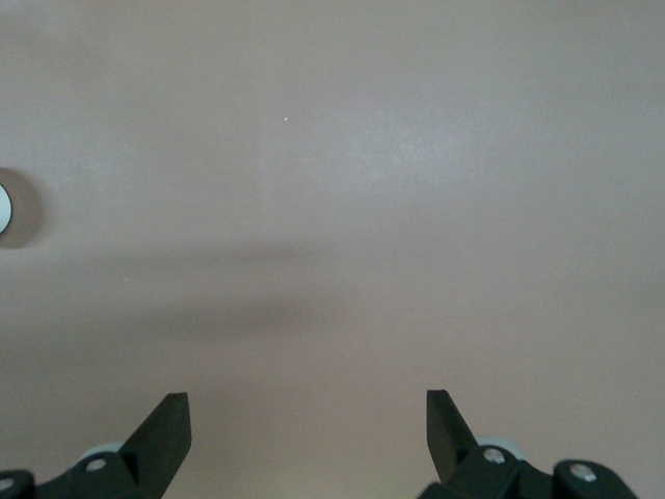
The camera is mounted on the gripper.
Let me know the depth of pixel [507, 424]. Give it in mm. Estimated at 652 millimetres.
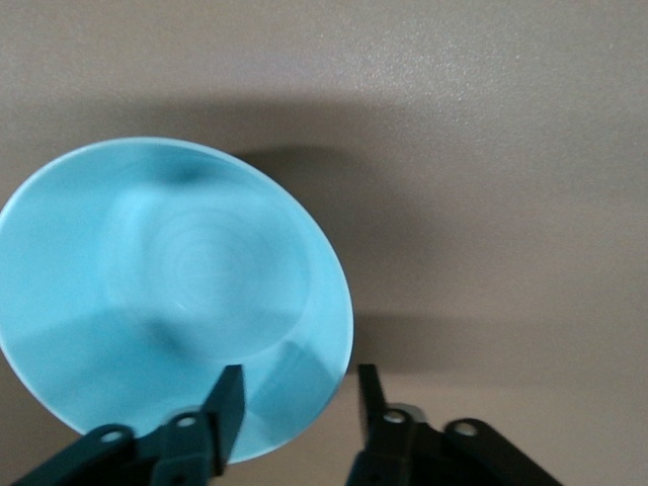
Let me know the depth of pixel [401, 450]. Give it in mm. Estimated at 100 millimetres.
